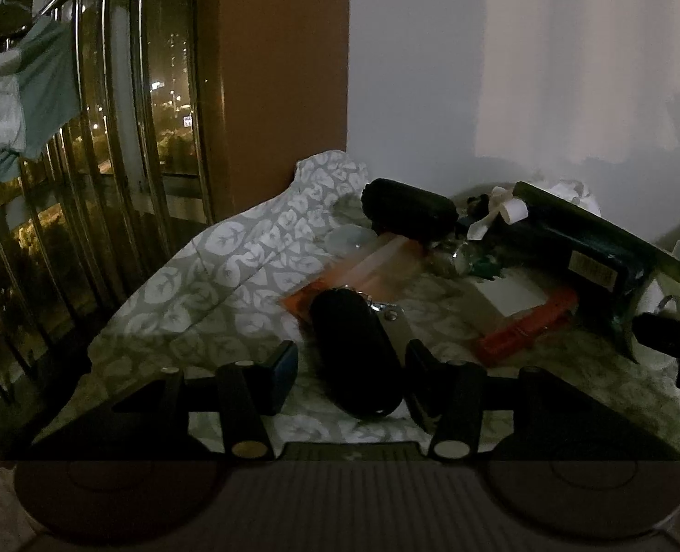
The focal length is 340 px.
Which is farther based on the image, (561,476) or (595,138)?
(595,138)

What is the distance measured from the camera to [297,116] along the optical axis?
0.833ft

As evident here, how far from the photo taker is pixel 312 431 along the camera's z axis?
136mm

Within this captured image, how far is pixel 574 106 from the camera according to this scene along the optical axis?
0.759ft

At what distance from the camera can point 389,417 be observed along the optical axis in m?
0.140

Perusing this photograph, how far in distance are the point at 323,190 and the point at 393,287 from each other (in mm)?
109

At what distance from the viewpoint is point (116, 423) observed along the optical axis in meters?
0.061

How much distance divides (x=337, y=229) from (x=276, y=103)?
10.9 centimetres

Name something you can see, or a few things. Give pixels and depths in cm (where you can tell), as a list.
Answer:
- black oval case (354, 353): 15.5 cm
- brown pillar (278, 86): 21.9 cm
- grey patterned cloth (213, 266): 19.8 cm
- orange clear pouch (379, 266)

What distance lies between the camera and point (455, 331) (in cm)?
17.7

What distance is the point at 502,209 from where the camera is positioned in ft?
0.619

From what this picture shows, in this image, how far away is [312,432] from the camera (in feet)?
0.445

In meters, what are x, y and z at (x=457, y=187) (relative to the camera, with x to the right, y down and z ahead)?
(0.119, -0.090, 0.323)

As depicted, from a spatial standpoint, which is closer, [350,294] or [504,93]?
[350,294]

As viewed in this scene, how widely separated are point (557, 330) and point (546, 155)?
0.628 ft

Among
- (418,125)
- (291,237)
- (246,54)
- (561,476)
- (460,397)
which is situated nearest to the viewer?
(561,476)

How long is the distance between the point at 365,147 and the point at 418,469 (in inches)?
13.11

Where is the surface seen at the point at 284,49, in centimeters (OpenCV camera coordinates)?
(-4.2, -16.8, 21.0)
